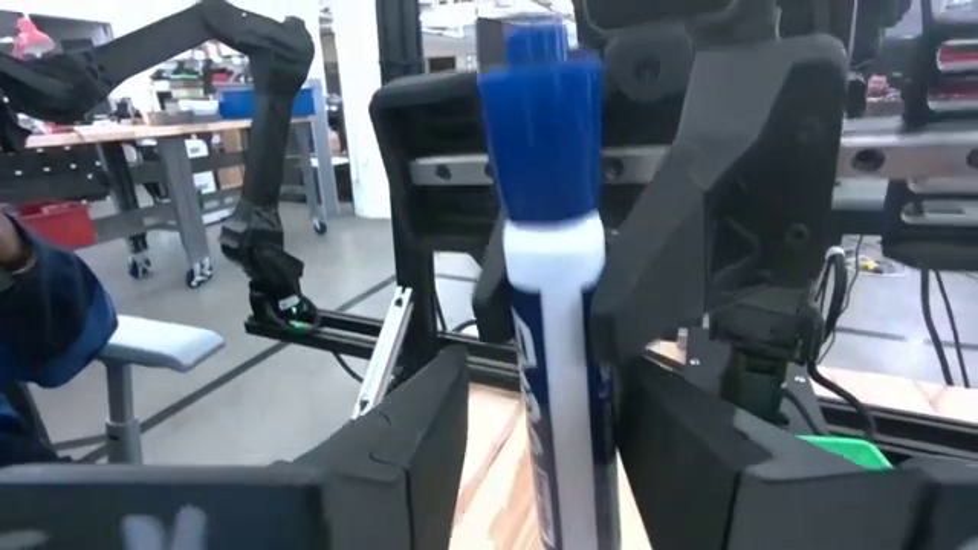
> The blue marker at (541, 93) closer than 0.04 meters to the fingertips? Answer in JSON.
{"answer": false}
